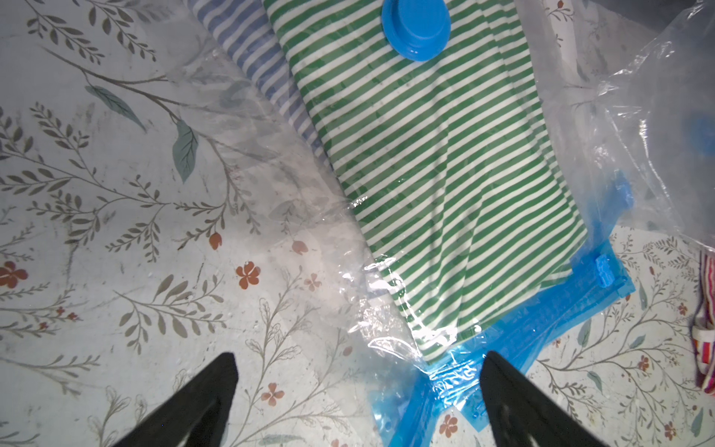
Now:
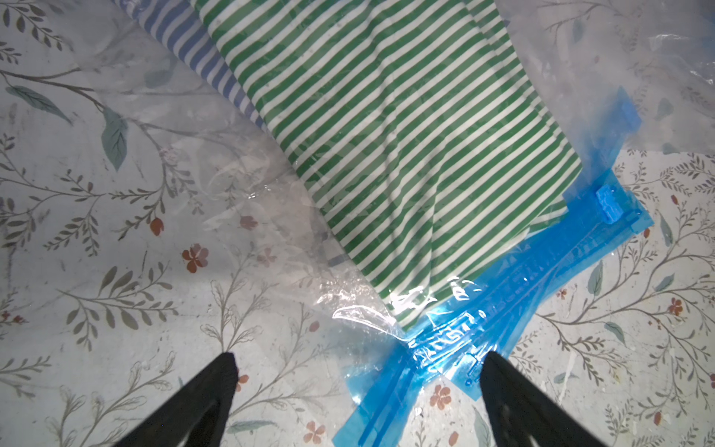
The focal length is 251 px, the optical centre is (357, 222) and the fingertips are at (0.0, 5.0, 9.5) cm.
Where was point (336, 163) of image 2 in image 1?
[391, 206]
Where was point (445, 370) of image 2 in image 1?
[458, 402]
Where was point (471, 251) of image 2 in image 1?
[493, 299]
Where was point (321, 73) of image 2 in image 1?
[387, 124]
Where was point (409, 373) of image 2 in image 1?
[429, 403]
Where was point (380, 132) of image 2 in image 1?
[431, 184]
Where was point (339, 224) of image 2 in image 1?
[387, 261]
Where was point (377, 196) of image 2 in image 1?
[422, 241]
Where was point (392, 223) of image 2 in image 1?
[431, 266]
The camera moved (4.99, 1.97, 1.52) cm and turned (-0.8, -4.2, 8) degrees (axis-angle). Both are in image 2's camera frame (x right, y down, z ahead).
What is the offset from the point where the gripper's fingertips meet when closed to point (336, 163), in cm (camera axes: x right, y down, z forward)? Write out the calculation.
In image 1: (391, 206)
Lens distortion: small
Without the rotation = (391, 206) rotated by (0.8, 4.2, -8) degrees = (407, 196)
Parallax in x = 407 - 336 = 71 px
Pixels from centre = 407 - 357 = 50 px
Depth = (focal length · move right - pixels from centre · move ahead) / parallax = (251 · 4.99 - 50 · 1.52) / 71 = (1252.49 - 76) / 71 = 1176.49 / 71 = 16.6 cm
Right of the camera ≈ -1.3 cm
Down from the camera ≈ -3.7 cm
From the fingertips = (right, down, depth) - fingertips = (-1.3, -3.7, 16.6) - (0.0, 5.0, 9.5) = (-1.3, -8.7, 7.1) cm
Would the fingertips close on that exact spot? no
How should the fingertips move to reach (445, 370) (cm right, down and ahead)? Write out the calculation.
In image 1: (458, 402)
Lens distortion: small
Without the rotation = (458, 402) rotated by (0.8, 4.2, -8) degrees = (504, 386)
Parallax in x = 504 - 445 = 59 px
Pixels from centre = 504 - 357 = 147 px
Depth = (focal length · move right - pixels from centre · move ahead) / parallax = (251 · 4.99 - 147 · 1.52) / 59 = (1252.49 - 223.44) / 59 = 1029.05 / 59 = 17.4 cm
Right of the camera ≈ 6.2 cm
Down from the camera ≈ 9.6 cm
From the fingertips = (right, down, depth) - fingertips = (6.2, 9.6, 17.4) - (0.0, 5.0, 9.5) = (6.2, 4.6, 7.9) cm
Would the fingertips close on that exact spot? no
